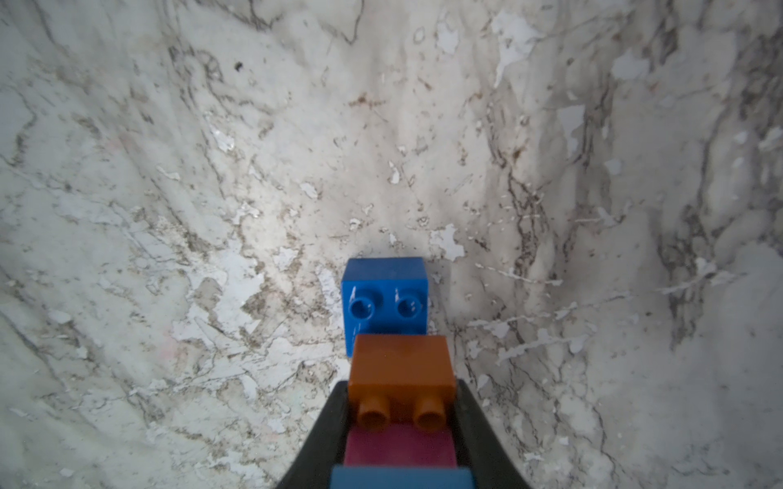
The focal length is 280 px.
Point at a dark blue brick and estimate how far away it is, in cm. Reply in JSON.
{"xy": [386, 297], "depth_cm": 9.7}
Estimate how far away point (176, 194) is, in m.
0.10
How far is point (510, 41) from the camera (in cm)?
9.0
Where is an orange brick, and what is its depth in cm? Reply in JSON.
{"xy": [400, 364], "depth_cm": 8.1}
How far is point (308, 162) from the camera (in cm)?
10.1
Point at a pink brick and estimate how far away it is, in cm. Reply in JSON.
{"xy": [398, 444], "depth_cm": 7.2}
